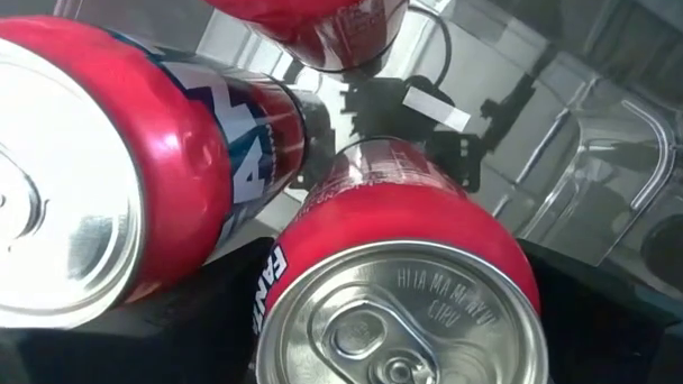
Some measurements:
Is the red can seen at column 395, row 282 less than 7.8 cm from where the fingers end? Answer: Yes.
